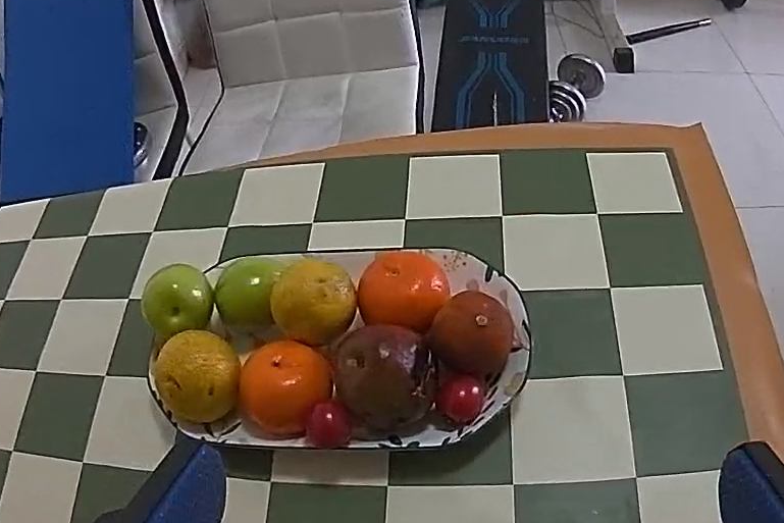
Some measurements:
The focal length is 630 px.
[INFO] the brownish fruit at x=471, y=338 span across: 5.0 centimeters
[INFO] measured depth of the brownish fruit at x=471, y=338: 37.8 centimeters
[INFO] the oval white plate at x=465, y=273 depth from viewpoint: 45.2 centimeters
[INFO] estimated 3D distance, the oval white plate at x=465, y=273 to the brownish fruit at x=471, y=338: 8.3 centimeters
